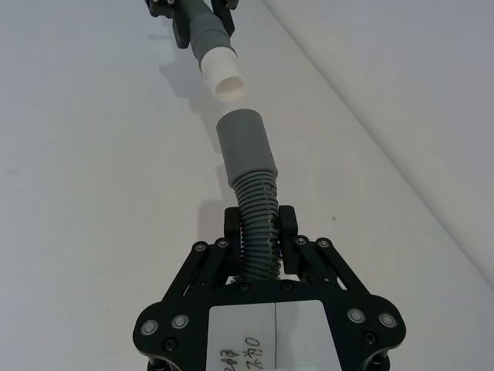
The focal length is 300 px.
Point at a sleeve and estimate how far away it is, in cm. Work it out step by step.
Pixel: (245, 148)
Edges: (222, 152), (268, 141)
Apparent size = √((268 - 222)² + (152 - 141)²) = 47 px
True size ≈ 2.6 cm
Distance from the camera = focal length · true size / apparent size = 300 · 2.6 / 47 = 16.6 cm
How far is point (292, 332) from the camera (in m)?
0.097
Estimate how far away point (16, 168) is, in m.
0.273
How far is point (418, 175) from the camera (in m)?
0.395
